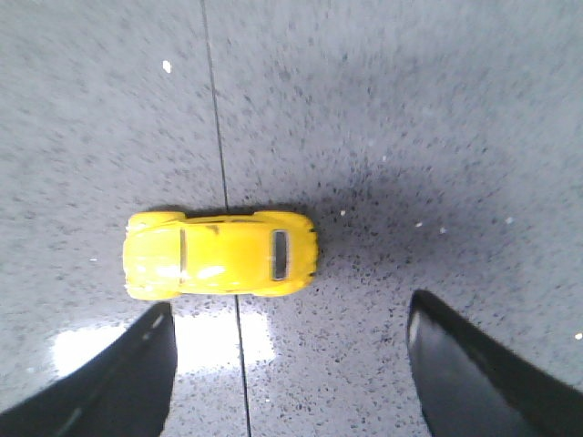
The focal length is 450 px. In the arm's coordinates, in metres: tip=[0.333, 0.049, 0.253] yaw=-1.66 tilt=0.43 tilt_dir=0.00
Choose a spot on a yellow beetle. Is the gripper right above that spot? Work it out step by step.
Yellow beetle: at (261, 254)
Where the gripper would land: (308, 282)
Error right in the image ≈ -0.023 m
Error up in the image ≈ 0.016 m
Image right, in the arm's axes = (cos(yaw), sin(yaw)) = (cos(-1.66), sin(-1.66)) = (-0.089, -0.996)
Image up, in the arm's axes = (-sin(yaw), cos(yaw)) = (0.996, -0.089)
Move = error right × image right + error up × image up = -0.023 × (-0.089, -0.996) + 0.016 × (0.996, -0.089) = (0.018, 0.021) m
Target = tip + move = (0.333, 0.049) + (0.018, 0.021) = (0.351, 0.070) m
Length of the move = √(0.018² + 0.021²) = 0.028 m
Lined up (within 0.02 m)? 0.028 ≥ 0.02, so no
